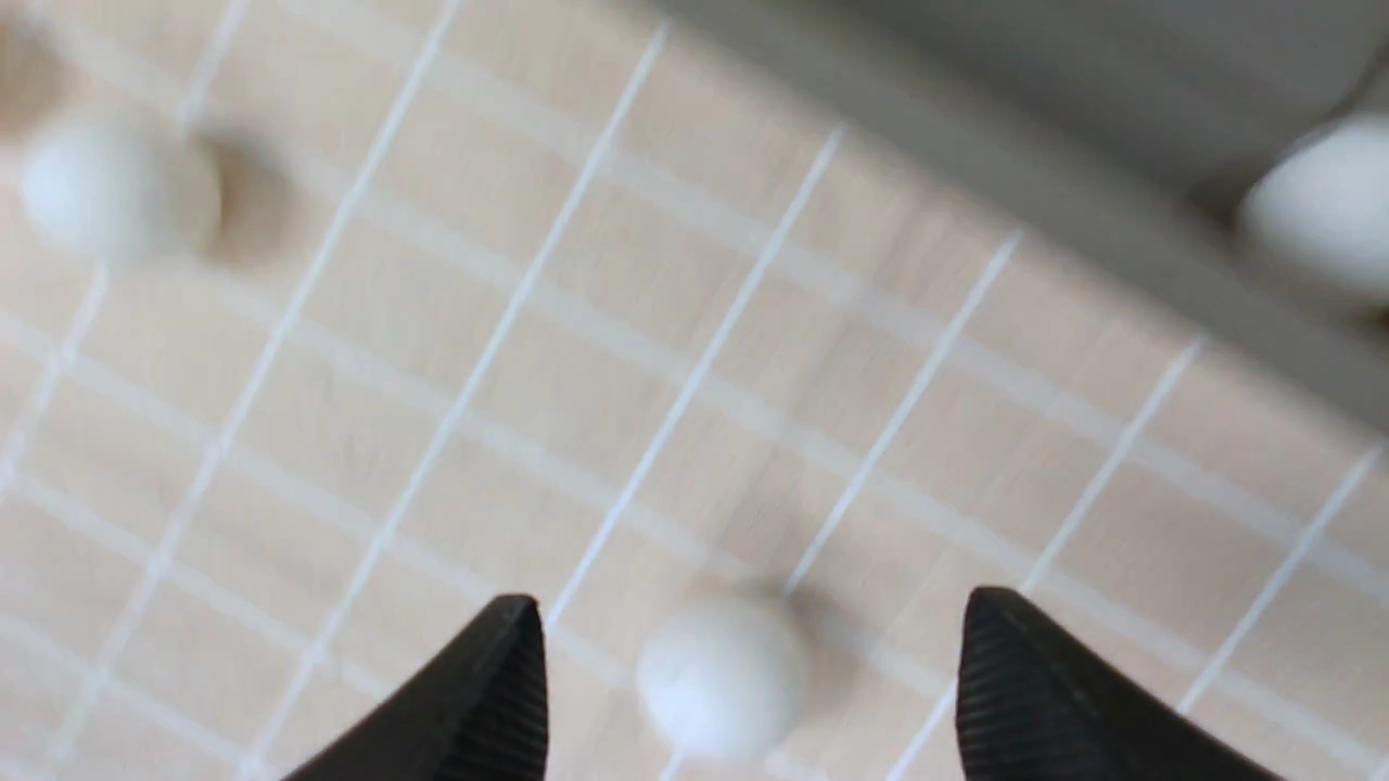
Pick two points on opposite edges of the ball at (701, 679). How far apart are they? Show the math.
Actual size ≈ 4.3 cm
Opposite edges: (637, 679), (810, 679)
Size in the image = 810 - 637 = 173 px
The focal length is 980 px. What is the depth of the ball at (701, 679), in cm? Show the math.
Distance = focal length · actual size / size in the image = 980 · 4.3 / 173 = 24.4 cm
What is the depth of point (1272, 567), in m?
0.237
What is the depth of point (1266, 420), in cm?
23.4
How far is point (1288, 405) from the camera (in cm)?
23.3
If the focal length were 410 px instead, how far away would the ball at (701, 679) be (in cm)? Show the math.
Distance = focal length · actual size / size in the image = 410 · 4.3 / 173 = 10.2 cm
